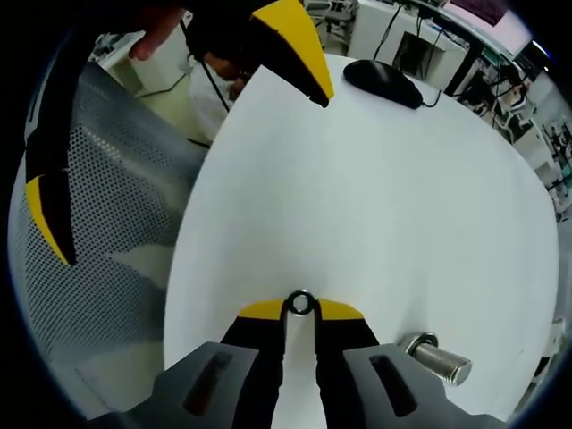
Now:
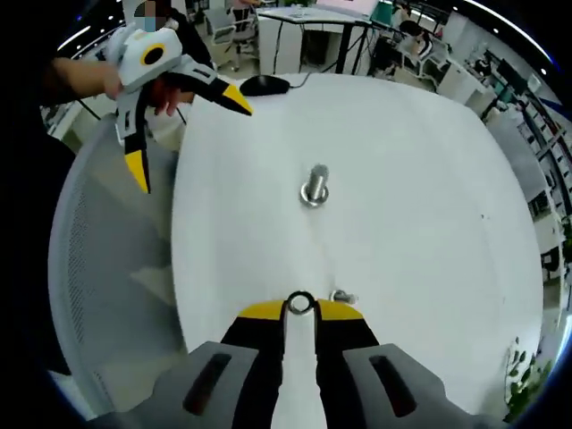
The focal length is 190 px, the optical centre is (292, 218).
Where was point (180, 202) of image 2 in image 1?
[182, 273]
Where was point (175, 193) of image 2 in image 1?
[178, 248]
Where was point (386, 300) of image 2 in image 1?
out of view
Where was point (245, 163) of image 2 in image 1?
[330, 247]
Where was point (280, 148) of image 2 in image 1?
[400, 236]
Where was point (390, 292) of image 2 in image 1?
out of view
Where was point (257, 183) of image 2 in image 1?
hidden
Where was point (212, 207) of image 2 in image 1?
hidden
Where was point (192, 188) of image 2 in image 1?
[210, 255]
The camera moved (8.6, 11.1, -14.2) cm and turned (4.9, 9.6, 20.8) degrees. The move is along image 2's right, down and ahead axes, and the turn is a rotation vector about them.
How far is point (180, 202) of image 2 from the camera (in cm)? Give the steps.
Same point in image 1: (182, 273)
Lens distortion: too large to triangulate
Depth by eye ≈ 25.1 cm
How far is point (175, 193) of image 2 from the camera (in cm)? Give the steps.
Same point in image 1: (178, 248)
Lens distortion: too large to triangulate
Depth by eye ≈ 25.7 cm
